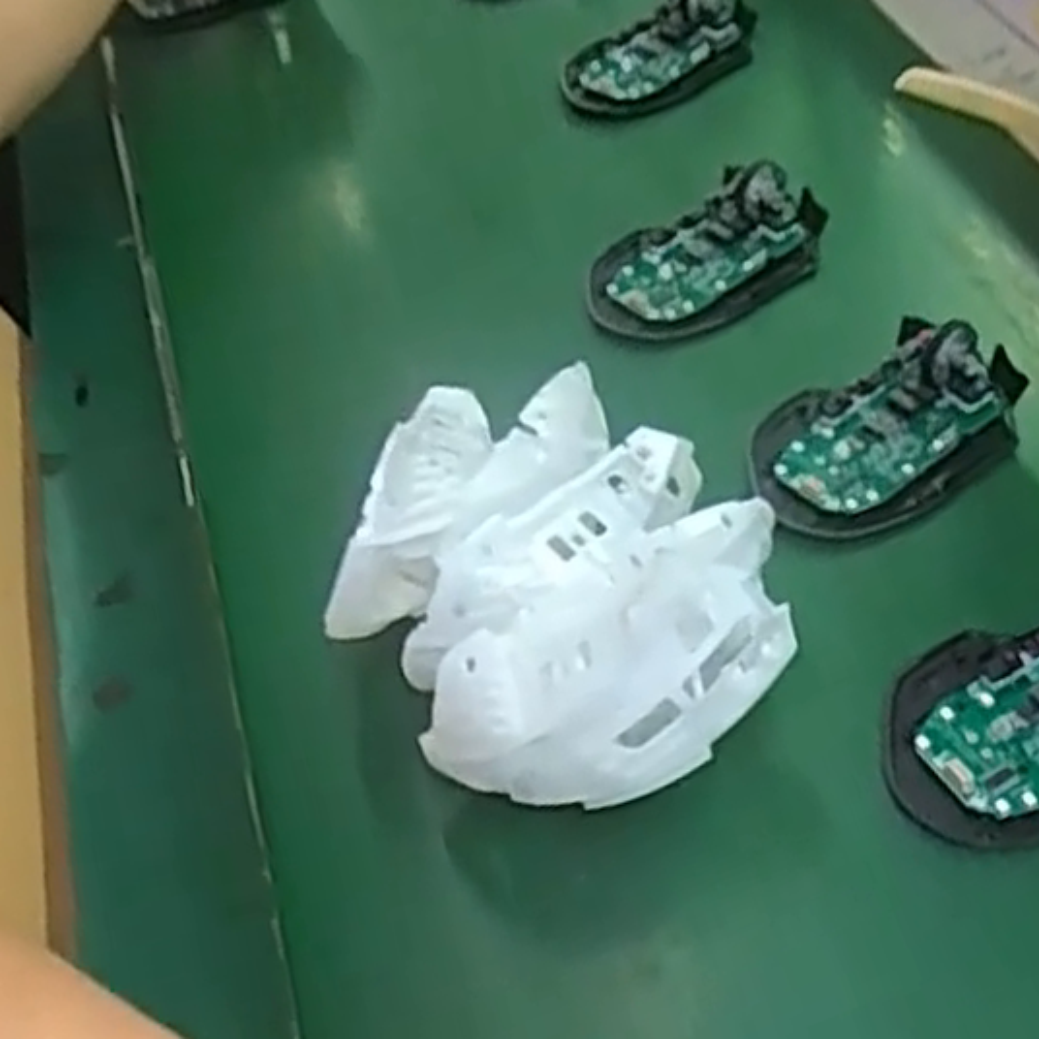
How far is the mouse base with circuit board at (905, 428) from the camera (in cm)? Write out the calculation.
Endpoints: (778, 520), (1009, 357)
Physical size ≈ 10.7 cm
Size in pixels = √((1009 − 778)² + (520 − 357)²) = 283 px
Focal length ≈ 1350 px
Depth = focal length × physical size / size in pixels = 1350 × 10.7 / 283 = 51.0 cm
